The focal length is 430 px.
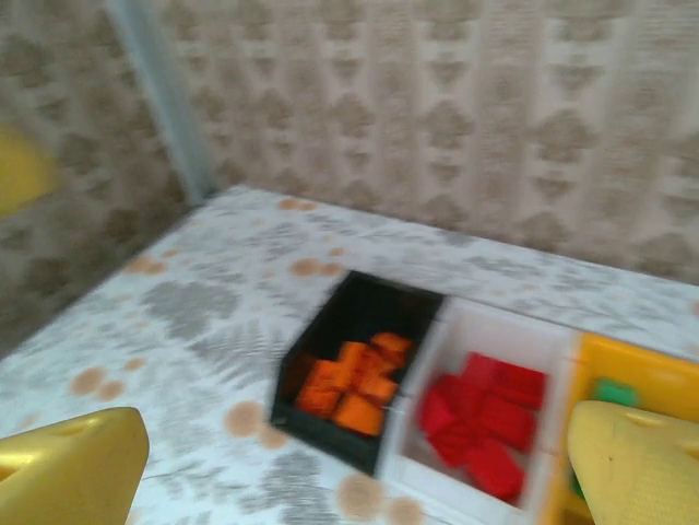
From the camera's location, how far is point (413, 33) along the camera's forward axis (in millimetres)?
508

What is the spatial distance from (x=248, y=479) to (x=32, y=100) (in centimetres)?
58.6

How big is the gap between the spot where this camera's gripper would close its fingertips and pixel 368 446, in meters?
0.295

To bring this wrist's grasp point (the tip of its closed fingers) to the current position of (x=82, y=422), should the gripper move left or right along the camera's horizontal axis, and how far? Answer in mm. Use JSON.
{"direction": "left", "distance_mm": 54}

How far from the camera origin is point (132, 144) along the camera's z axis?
73.2cm

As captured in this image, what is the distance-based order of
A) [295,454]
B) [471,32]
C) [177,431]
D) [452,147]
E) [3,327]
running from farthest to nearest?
[3,327], [452,147], [471,32], [177,431], [295,454]

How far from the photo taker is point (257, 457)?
0.413m

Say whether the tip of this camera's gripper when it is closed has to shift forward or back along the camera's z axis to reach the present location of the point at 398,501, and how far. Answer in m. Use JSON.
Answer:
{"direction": "forward", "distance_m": 0.274}

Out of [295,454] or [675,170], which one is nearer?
[295,454]

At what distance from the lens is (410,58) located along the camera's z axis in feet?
1.731

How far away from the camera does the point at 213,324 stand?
558 millimetres

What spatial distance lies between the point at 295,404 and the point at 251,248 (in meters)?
0.316

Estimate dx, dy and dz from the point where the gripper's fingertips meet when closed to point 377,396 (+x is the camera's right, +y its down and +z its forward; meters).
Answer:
(0.023, 0.094, 0.318)

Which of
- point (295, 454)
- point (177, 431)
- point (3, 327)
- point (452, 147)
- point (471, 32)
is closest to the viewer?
point (295, 454)

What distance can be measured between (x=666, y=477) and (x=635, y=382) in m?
0.372

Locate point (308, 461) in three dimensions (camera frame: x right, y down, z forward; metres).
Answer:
(-0.042, 0.189, 0.404)

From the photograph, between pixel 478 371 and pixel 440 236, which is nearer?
pixel 478 371

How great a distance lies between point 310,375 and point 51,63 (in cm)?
57.5

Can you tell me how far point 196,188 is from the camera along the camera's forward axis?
2.804ft

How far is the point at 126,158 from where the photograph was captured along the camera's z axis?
28.63 inches

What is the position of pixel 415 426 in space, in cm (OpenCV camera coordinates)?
(5.6, 14.5, 37.7)

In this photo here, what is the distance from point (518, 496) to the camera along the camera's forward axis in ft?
1.097

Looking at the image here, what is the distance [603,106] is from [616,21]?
8.2 centimetres

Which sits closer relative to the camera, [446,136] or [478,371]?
[478,371]

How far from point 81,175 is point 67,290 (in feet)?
0.617

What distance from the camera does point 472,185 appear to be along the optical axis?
59.0cm

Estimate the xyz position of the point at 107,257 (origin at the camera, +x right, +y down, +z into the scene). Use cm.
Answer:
(-42.9, -0.8, 74.1)
